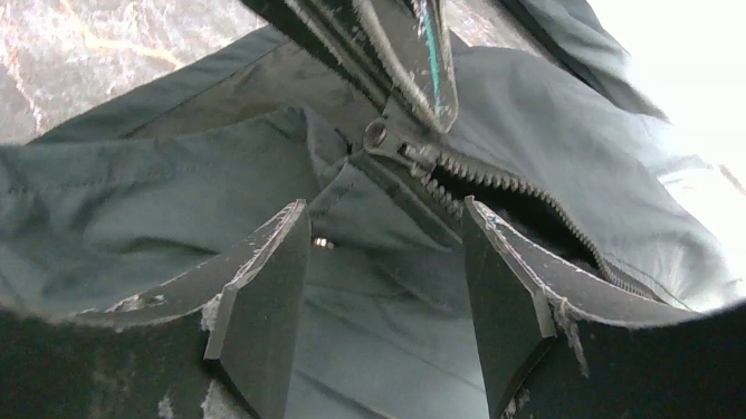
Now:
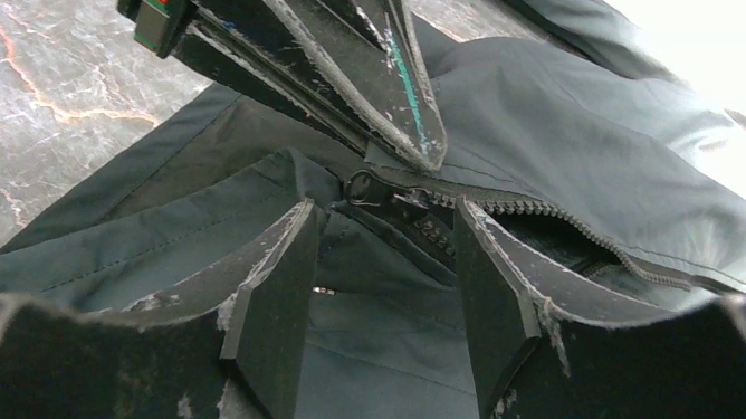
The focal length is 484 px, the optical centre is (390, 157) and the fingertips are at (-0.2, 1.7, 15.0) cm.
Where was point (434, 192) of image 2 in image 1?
[440, 154]
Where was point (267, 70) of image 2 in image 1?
[312, 14]
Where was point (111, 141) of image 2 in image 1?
[134, 73]
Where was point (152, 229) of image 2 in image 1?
[164, 156]
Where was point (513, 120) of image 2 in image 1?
[517, 112]
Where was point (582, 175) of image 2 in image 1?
[571, 178]
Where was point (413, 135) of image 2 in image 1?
[430, 97]
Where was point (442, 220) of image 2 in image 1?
[446, 185]
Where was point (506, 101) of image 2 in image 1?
[515, 93]
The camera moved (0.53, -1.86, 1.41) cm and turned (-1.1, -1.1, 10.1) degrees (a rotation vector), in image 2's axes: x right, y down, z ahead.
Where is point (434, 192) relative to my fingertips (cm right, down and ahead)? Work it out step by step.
Match in image 1: (440, 154)
Lens distortion: small
Corrected for the turn = (440, 154) rotated by (1.1, 1.1, -10.1) degrees = (447, 135)
Disparity in y = 135 - 192 = -57 px
Pixels from centre = 135 - 157 = -22 px
Depth = (focal length * move down - pixels from centre * move ahead) / disparity = (484 * (-1.86) - (-22) * 1.41) / (-57) = (-900.24 - (-31.02)) / (-57) = -869.22 / (-57) = 15.2 cm
Right of the camera = (x - centre x) * depth / focal length = (434 - 390) * 15.2 / 484 = 1.4 cm
Down from the camera = (y - centre y) * depth / focal length = (192 - 157) * 15.2 / 484 = 1.1 cm
From the fingertips = (right, down, depth) - fingertips = (1.4, 1.1, 15.2) - (-0.2, 1.7, 15.0) = (1.6, -0.6, 0.2) cm
Between the fingers? maybe
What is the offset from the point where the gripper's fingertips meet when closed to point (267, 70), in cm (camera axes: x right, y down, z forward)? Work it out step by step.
Match in image 1: (312, 14)
Lens distortion: small
Corrected for the turn = (312, 14) rotated by (1.1, 1.1, -10.1) degrees = (296, 20)
Disparity in y = 20 - 70 = -50 px
Pixels from centre = 20 - 157 = -137 px
Depth = (focal length * move down - pixels from centre * move ahead) / disparity = (484 * (-1.86) - (-137) * 1.41) / (-50) = (-900.24 - (-193.17)) / (-50) = -707.07 / (-50) = 14.1 cm
Right of the camera = (x - centre x) * depth / focal length = (267 - 390) * 14.1 / 484 = -3.6 cm
Down from the camera = (y - centre y) * depth / focal length = (70 - 157) * 14.1 / 484 = -2.5 cm
From the fingertips = (right, down, depth) - fingertips = (-3.6, -2.5, 14.1) - (-0.2, 1.7, 15.0) = (-3.4, -4.2, -0.9) cm
Between the fingers? no
